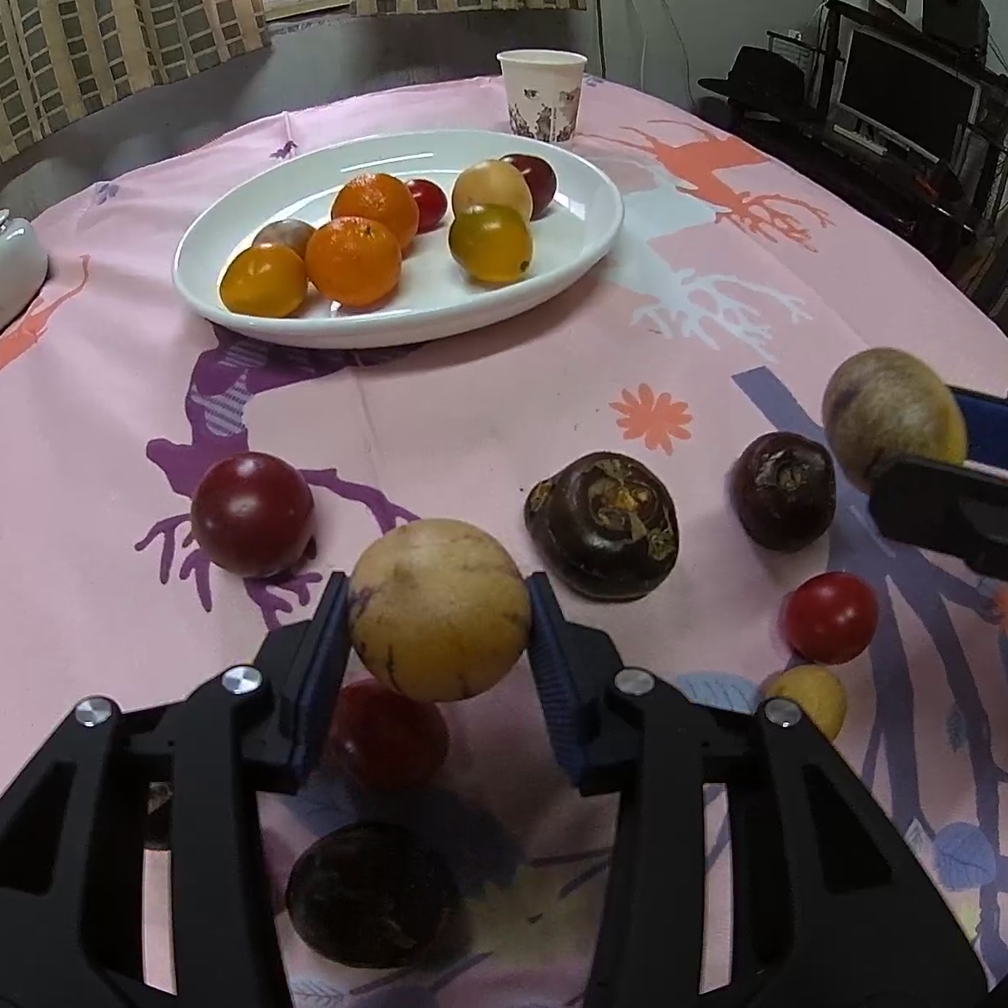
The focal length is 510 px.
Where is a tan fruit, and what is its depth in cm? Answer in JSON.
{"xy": [438, 621], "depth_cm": 9.7}
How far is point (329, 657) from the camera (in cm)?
9.1
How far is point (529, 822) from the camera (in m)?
0.110
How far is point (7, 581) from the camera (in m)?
0.164
